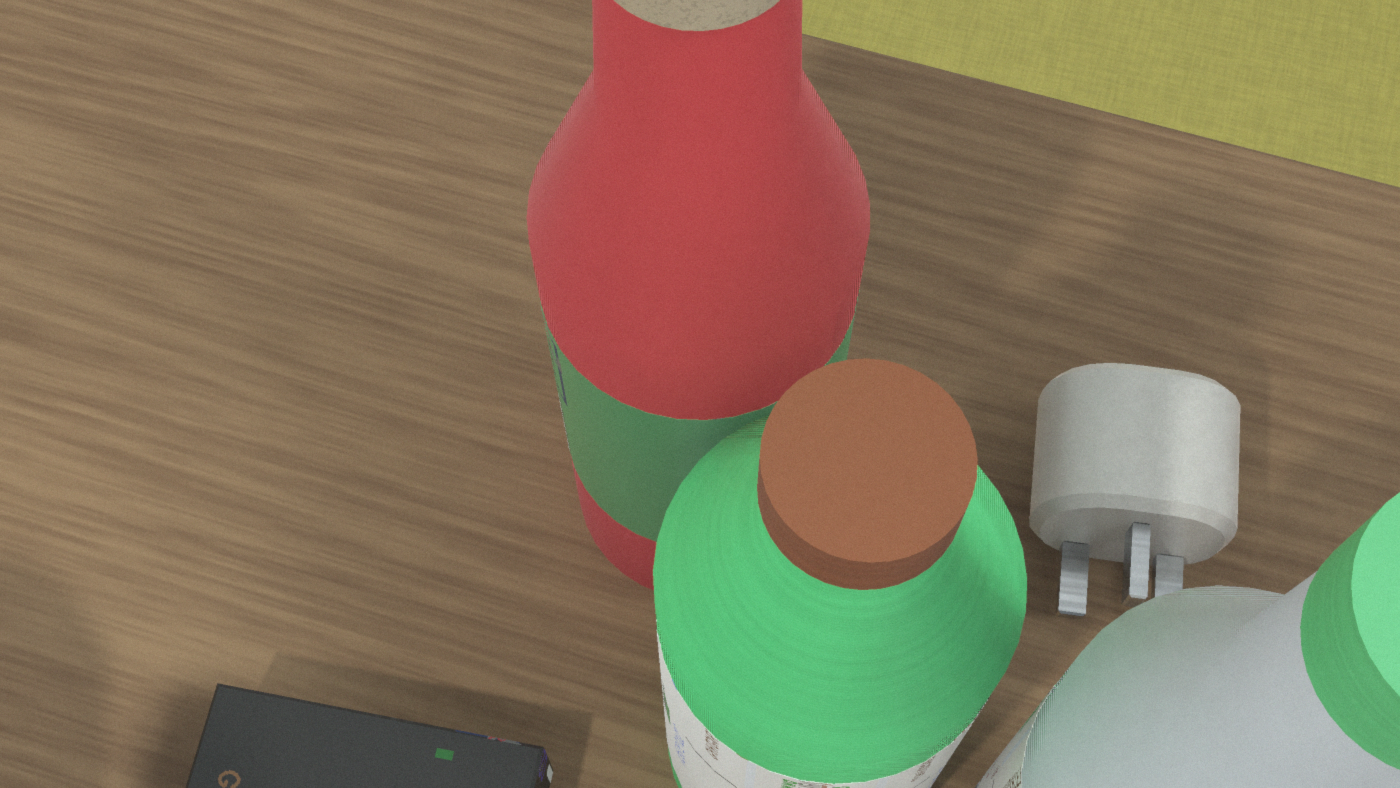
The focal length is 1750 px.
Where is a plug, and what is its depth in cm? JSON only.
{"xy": [1133, 476], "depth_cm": 39.0}
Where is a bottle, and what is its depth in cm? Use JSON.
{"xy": [835, 590], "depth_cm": 25.4}
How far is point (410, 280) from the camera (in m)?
0.45
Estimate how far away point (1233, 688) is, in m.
0.22
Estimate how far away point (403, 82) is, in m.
0.48
